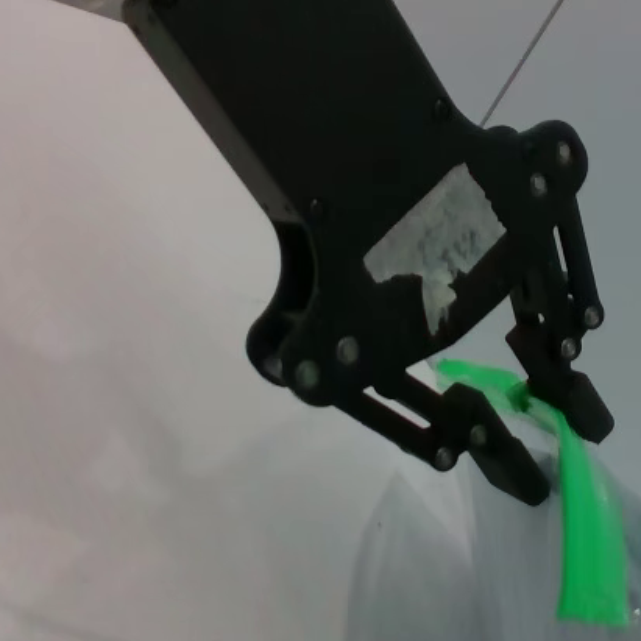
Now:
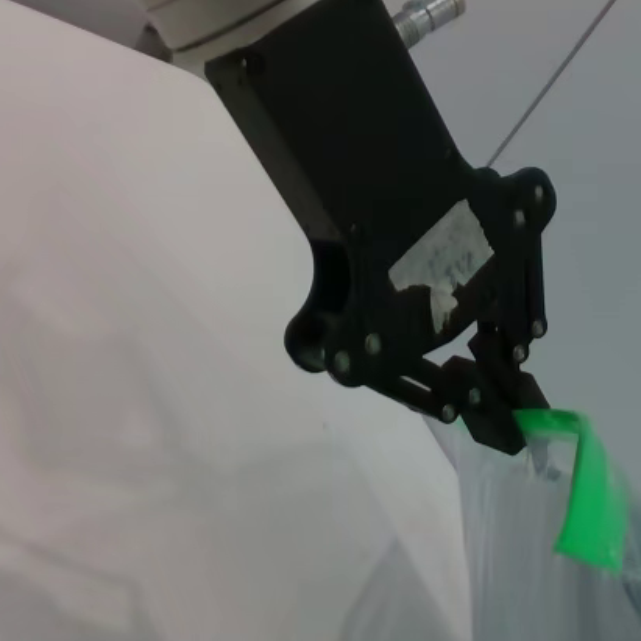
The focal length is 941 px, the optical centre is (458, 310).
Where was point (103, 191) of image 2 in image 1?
[90, 180]
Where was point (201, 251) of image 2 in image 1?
[198, 236]
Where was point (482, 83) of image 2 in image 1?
[481, 37]
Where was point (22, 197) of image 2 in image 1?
[3, 192]
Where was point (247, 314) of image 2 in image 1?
[249, 298]
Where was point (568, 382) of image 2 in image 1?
[591, 347]
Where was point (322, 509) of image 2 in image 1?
[337, 497]
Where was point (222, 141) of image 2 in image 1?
hidden
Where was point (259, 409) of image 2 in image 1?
[266, 397]
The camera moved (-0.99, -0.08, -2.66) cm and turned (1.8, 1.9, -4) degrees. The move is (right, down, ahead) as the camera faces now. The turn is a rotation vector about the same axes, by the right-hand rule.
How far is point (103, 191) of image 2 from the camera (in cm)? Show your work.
Same point in image 1: (90, 180)
Lens distortion: small
With the camera's turn undone = (90, 180) rotated by (-1.8, -1.9, 4) degrees = (64, 182)
Shift in x = 64 − 103 = -39 px
Pixels from centre = 64 − 458 = -394 px
Depth = (focal length × move right − pixels from centre × move ahead) / shift = (941 × (-0.99) − (-394) × (-2.66)) / (-39) = (-931.59 − 1048.04) / (-39) = -1979.63 / (-39) = 50.8 cm
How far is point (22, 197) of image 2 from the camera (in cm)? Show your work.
Same point in image 1: (3, 192)
Lens distortion: small
With the camera's turn undone = (3, 192) rotated by (-1.8, -1.9, 4) degrees = (-26, 187)
Shift in x = -26 − 22 = -48 px
Pixels from centre = -26 − 458 = -484 px
Depth = (focal length × move right − pixels from centre × move ahead) / shift = (941 × (-0.99) − (-484) × (-2.66)) / (-48) = (-931.59 − 1287.44) / (-48) = -2219.03 / (-48) = 46.2 cm
